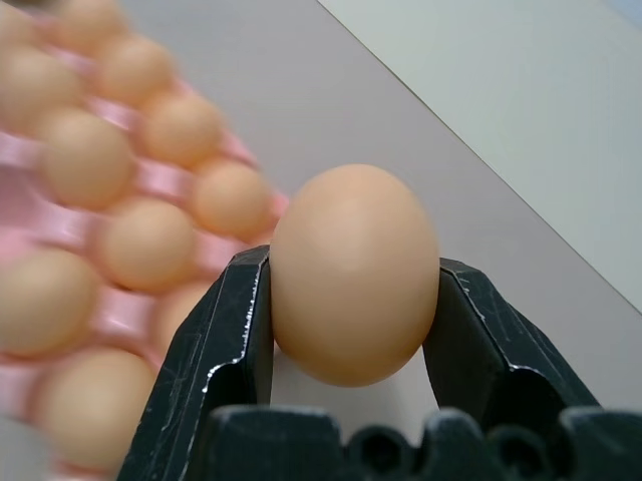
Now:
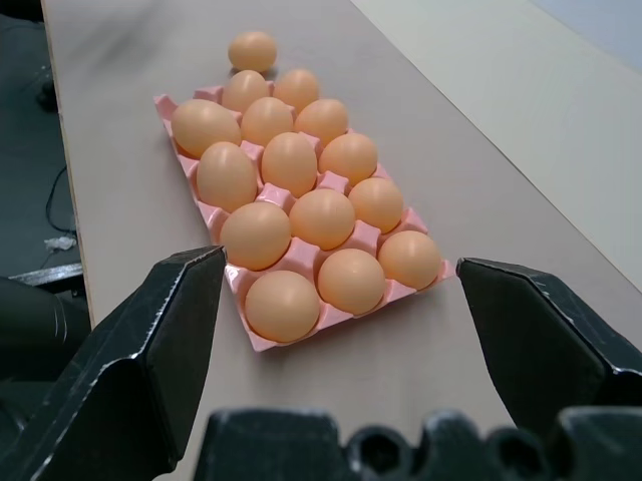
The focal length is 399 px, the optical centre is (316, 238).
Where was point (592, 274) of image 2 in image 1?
[500, 222]
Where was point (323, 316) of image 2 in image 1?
hidden
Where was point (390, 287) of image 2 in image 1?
hidden
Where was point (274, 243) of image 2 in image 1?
[69, 313]
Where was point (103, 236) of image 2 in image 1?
out of view
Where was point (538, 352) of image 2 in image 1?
on the gripper
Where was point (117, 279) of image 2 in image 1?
out of view
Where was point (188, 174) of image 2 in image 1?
out of view
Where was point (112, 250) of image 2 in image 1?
out of view
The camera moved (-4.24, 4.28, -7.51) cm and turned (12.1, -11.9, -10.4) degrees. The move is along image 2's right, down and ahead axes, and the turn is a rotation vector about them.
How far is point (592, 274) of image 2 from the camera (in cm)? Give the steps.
Same point in image 1: (500, 222)
Lens distortion: small
With the camera's turn undone = (500, 222) rotated by (-12.1, 11.9, 10.4) degrees = (611, 358)
Shift in y = 358 - 274 = 84 px
Pixels from centre = 358 - 238 = 120 px
Depth = (focal length · move down - pixels from centre · move ahead) / shift = (399 · 4.28 - 120 · (-7.51)) / 84 = (1707.72 - (-901.2)) / 84 = 2608.92 / 84 = 31.1 cm
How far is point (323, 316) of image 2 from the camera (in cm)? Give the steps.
Same point in image 1: hidden, so can't triangulate
Estimated depth ≈ 21.7 cm
